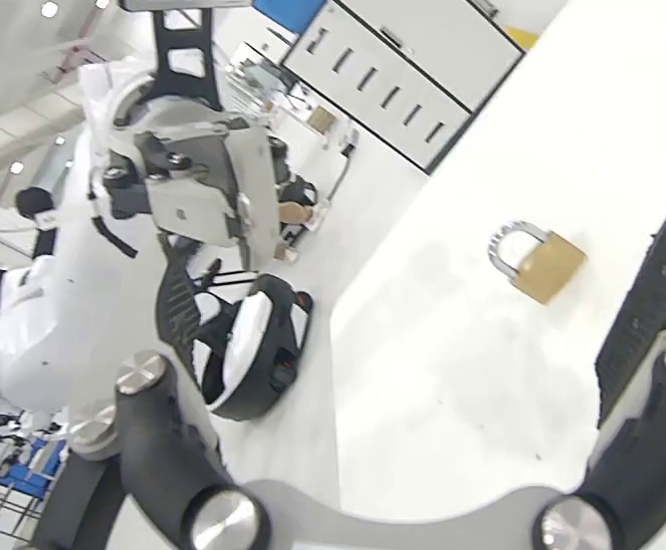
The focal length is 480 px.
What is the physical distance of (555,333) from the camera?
297 millimetres

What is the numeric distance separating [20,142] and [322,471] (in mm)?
5555

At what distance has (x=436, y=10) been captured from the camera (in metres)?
1.956

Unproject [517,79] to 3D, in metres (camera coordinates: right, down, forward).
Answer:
(0.208, -0.216, 0.485)

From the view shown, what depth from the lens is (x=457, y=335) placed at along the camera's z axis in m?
0.391

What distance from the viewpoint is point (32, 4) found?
495.7 centimetres

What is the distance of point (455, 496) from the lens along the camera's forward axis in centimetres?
32.0

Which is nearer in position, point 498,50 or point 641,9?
point 641,9

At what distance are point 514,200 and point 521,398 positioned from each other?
0.176m

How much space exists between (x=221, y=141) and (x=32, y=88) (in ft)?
23.105

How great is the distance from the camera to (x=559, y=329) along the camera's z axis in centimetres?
29.5

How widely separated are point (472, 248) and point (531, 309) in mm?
112

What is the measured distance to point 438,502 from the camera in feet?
1.088

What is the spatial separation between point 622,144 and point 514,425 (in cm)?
20.7

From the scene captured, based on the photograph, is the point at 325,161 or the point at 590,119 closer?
the point at 590,119

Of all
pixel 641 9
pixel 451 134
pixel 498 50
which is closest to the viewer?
pixel 641 9

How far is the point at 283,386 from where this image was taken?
2.517 metres

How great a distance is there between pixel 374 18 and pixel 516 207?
6.342ft

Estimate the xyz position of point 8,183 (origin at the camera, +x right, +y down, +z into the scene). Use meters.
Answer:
(-3.946, -1.098, 5.880)

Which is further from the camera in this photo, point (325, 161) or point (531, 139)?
point (325, 161)

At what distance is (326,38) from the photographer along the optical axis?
2036mm

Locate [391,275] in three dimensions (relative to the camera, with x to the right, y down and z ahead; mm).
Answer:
(72, 0, 548)

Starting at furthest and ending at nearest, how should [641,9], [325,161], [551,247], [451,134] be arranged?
[325,161]
[451,134]
[641,9]
[551,247]
